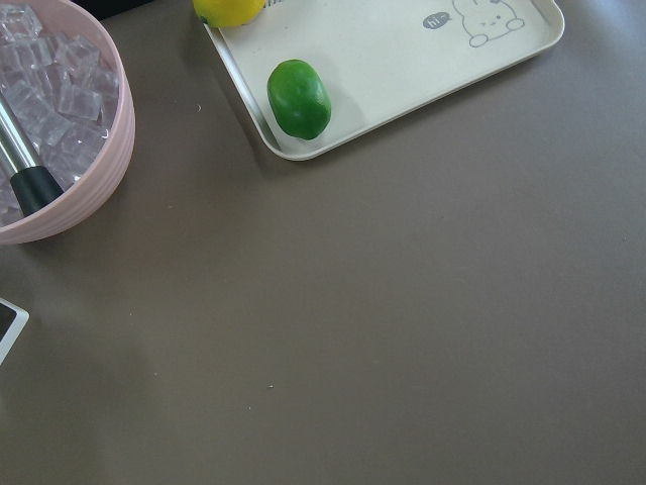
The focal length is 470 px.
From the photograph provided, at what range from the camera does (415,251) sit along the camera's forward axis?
15.34 inches

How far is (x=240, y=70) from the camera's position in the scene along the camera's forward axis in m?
0.44

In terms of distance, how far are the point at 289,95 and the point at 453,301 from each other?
213 millimetres

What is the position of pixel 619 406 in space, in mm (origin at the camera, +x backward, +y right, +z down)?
(-355, 224, 122)

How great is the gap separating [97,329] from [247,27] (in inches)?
12.01

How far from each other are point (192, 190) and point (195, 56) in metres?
0.14

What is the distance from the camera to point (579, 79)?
17.02 inches

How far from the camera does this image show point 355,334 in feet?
1.22

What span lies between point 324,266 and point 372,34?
22.9 cm

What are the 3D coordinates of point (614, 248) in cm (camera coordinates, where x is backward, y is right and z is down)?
(-38.8, 24.1, 0.2)

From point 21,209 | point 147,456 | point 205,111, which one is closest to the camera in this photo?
point 21,209

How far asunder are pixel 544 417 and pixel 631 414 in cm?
6.6

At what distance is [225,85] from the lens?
0.43m

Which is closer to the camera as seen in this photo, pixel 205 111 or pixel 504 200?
pixel 504 200

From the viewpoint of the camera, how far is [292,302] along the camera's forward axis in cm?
37.9

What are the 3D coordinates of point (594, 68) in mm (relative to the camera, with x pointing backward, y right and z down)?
(-436, 252, -165)

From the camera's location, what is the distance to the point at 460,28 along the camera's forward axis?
44.7cm

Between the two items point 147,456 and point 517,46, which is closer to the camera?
point 147,456

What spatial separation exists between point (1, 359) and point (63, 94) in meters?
0.21

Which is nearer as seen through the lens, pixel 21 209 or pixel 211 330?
pixel 21 209

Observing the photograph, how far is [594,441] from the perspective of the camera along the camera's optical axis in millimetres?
348

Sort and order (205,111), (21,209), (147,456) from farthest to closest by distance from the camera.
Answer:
(205,111), (147,456), (21,209)

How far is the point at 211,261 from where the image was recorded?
38.9 centimetres
